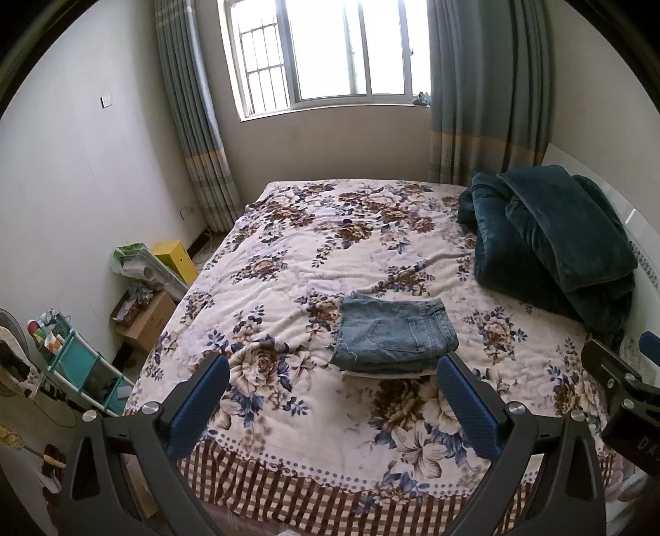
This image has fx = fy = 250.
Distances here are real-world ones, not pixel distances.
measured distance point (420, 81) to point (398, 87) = 0.6 ft
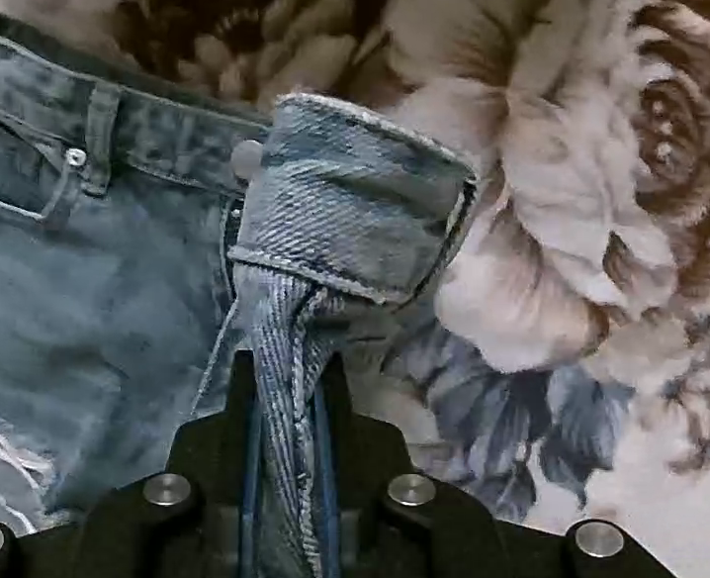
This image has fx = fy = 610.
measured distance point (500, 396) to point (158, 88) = 0.7 ft
